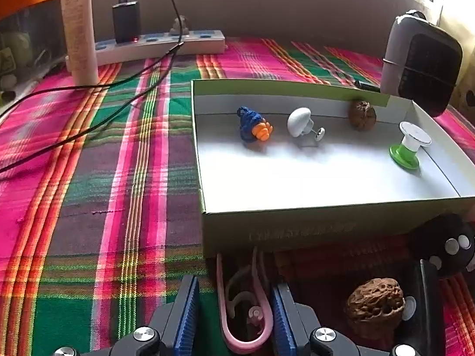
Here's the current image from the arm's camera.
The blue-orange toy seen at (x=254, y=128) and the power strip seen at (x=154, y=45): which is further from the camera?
the power strip
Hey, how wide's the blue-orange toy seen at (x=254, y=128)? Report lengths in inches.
about 0.8 in
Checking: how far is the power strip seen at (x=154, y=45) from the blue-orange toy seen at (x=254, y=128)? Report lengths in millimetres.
about 263 mm
